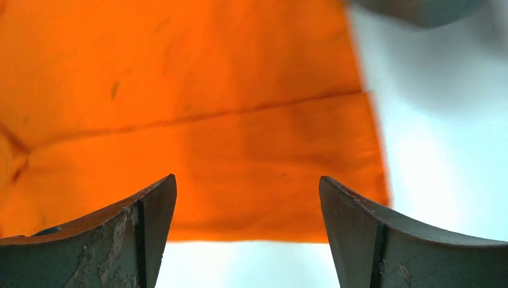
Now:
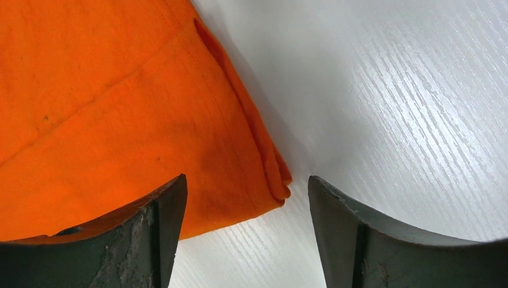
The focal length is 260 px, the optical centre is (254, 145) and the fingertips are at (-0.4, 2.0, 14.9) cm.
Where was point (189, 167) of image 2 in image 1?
[308, 191]
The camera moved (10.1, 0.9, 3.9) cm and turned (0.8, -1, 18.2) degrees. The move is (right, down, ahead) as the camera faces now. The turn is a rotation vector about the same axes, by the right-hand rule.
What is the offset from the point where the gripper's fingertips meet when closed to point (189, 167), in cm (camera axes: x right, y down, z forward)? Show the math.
Match in image 1: (308, 191)
Lens distortion: small
Without the rotation = (308, 191) rotated by (-0.8, 1, -18.2) degrees = (325, 175)
Disparity in x = 325 - 189 = 136 px
Pixels from centre = 325 - 254 = 71 px
Depth = (focal length * move right - pixels from centre * move ahead) / disparity = (260 * 10.1 - 71 * 3.9) / 136 = (2626 - 276.9) / 136 = 2349.1 / 136 = 17.3 cm
Right of the camera = (x - centre x) * depth / focal length = (189 - 254) * 17.3 / 260 = -4.3 cm
Down from the camera = (y - centre y) * depth / focal length = (167 - 145) * 17.3 / 260 = 1.5 cm
Offset = (right, down, depth) - fingertips = (-4.3, 1.5, 17.3) - (-0.4, 2.0, 14.9) = (-3.9, -0.5, 2.4) cm
Between the fingers? no
